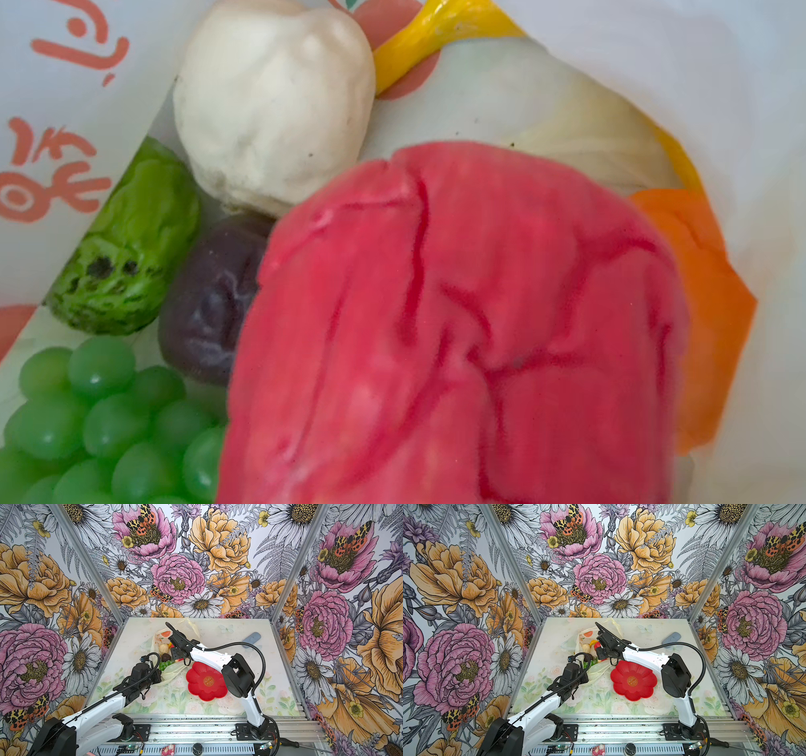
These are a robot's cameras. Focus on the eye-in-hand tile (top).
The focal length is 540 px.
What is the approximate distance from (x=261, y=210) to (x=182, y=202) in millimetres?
31

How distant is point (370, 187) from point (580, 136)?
154mm

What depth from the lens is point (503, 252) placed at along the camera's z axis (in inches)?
2.64

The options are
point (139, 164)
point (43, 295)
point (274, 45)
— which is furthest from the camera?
point (139, 164)

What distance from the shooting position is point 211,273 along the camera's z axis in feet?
0.543

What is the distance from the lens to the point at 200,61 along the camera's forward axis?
0.543 ft

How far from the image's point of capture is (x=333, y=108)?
172mm

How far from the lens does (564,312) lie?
0.067 meters

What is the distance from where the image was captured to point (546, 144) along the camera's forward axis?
8.08 inches

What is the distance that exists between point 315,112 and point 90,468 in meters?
0.115

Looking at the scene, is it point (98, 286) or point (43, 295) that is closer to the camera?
point (43, 295)

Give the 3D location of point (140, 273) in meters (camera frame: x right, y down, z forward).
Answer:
(-0.086, 0.006, 0.185)

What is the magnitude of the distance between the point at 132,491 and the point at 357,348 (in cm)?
12.3

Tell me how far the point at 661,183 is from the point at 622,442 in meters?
0.151

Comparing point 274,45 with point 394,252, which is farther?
point 274,45

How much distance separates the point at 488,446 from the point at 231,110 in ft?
0.447

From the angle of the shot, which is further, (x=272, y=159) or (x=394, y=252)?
(x=272, y=159)

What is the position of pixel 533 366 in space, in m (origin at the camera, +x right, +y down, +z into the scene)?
(0.016, 0.013, 0.065)

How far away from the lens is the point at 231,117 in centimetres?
16.7

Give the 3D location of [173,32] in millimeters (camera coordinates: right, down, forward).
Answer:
(-65, -59, 156)

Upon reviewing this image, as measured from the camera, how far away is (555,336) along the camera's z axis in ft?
0.216

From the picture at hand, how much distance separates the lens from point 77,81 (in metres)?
0.133

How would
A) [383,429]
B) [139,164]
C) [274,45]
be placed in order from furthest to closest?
[139,164]
[274,45]
[383,429]
